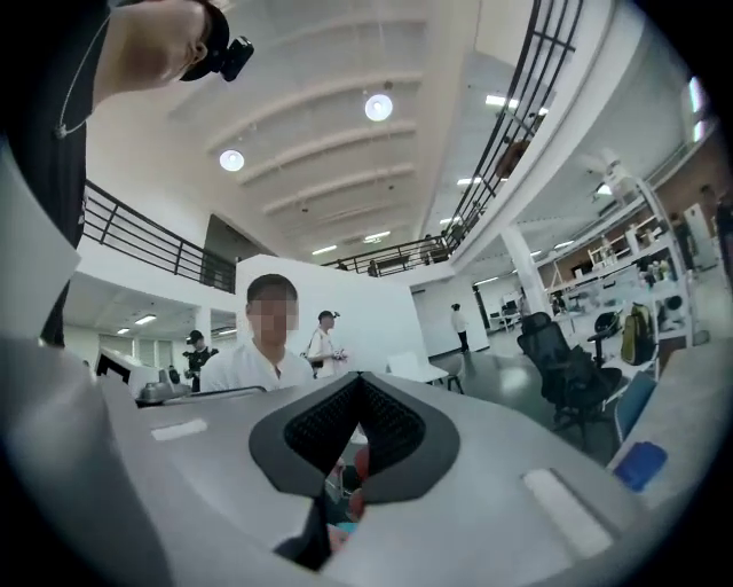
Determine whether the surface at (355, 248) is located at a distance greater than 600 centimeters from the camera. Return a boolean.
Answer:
True
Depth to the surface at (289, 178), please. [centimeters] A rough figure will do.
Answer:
454
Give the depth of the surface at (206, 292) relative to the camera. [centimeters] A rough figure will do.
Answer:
281
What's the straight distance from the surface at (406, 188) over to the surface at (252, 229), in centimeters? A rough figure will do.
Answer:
553
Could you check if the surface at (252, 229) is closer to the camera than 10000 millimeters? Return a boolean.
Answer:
True
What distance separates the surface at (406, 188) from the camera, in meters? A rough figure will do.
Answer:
5.74
